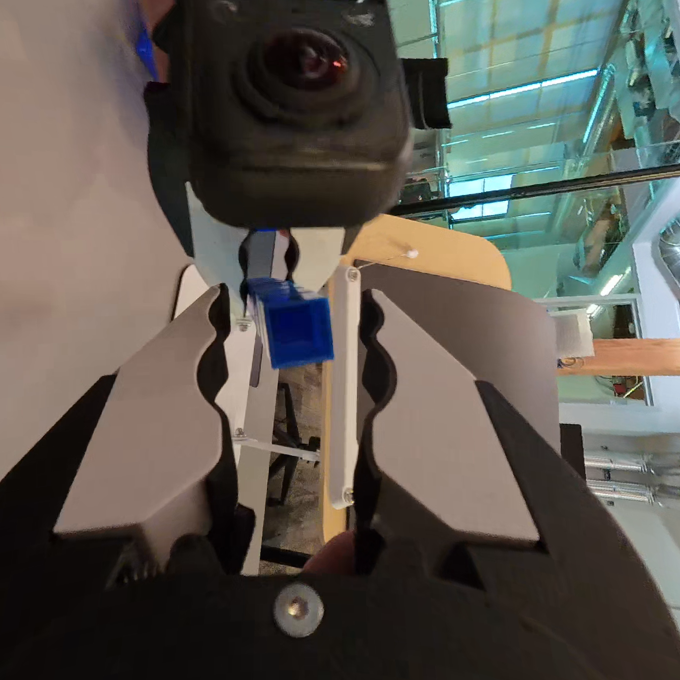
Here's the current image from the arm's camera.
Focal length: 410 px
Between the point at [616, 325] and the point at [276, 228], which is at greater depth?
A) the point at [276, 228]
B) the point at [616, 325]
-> B) the point at [616, 325]
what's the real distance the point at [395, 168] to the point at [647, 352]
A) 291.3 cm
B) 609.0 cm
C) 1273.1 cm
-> A) 291.3 cm
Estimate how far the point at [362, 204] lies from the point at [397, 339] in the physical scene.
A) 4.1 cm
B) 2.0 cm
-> A) 4.1 cm
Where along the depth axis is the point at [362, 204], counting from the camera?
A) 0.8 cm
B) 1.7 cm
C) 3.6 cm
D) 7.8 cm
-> D) 7.8 cm
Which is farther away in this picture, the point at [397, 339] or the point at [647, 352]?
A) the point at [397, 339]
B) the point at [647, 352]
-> B) the point at [647, 352]
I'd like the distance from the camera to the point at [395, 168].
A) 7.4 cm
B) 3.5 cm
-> A) 7.4 cm
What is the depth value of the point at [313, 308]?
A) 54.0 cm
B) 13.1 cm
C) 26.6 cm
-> B) 13.1 cm
